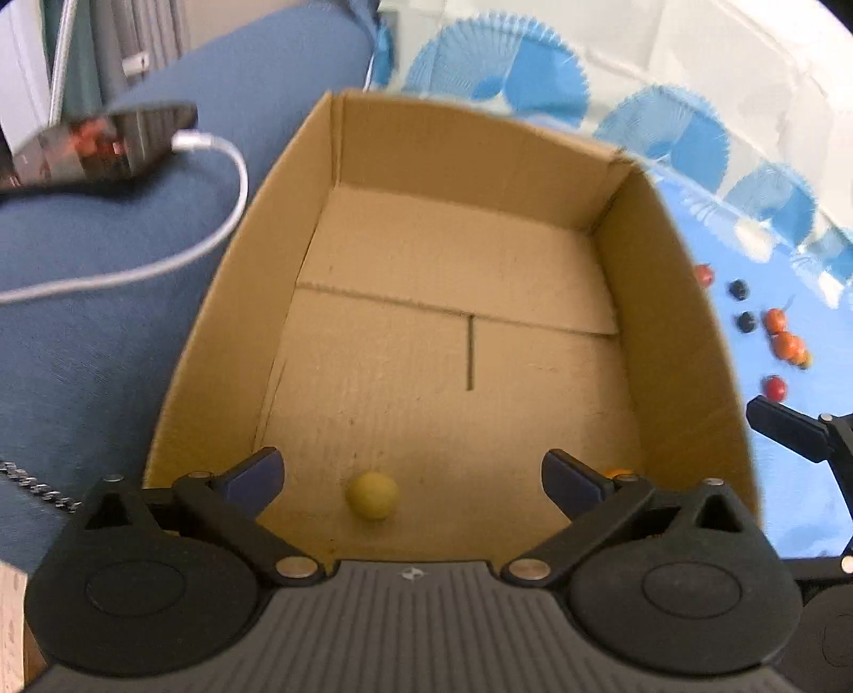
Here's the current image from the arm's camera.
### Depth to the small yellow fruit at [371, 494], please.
The small yellow fruit at [371, 494] lies at roughly 21 cm from the camera.

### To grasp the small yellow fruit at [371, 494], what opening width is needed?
A gripper closing on the small yellow fruit at [371, 494] needs an opening of about 3 cm.

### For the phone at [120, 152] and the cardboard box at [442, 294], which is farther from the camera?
Comparing how far the phone at [120, 152] and the cardboard box at [442, 294] are from the camera, the farther is the cardboard box.

